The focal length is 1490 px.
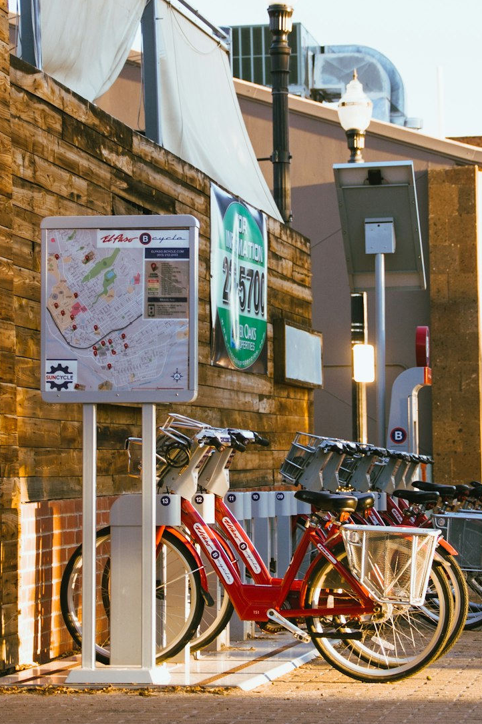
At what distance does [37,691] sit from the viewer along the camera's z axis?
7.19 meters

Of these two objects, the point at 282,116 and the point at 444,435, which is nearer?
the point at 282,116

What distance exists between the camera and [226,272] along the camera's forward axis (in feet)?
40.6

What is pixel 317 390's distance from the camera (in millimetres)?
24393

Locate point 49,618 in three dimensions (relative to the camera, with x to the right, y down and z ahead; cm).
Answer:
(-105, 141, 821)

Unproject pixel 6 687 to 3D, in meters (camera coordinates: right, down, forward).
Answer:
(-1.13, 1.58, 7.23)

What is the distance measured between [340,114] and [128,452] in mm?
9087

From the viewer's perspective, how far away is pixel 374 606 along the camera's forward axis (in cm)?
734

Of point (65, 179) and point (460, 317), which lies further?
point (460, 317)

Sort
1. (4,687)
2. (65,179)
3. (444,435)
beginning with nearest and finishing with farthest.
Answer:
1. (4,687)
2. (65,179)
3. (444,435)

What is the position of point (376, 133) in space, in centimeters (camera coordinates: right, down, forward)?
(224, -377, 2448)

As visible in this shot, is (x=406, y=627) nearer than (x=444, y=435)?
Yes

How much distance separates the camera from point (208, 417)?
12.0m

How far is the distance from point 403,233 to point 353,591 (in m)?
6.47

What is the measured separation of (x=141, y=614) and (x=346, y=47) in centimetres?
3707

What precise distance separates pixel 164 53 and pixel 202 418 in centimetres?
297

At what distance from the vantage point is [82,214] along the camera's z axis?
9.34 metres

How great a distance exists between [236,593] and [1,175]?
98.9 inches

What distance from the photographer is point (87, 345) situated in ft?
24.5

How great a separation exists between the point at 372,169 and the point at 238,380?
218 centimetres

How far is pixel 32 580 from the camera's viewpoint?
795cm

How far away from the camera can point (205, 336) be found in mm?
11896

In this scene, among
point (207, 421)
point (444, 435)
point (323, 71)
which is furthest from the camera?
point (323, 71)
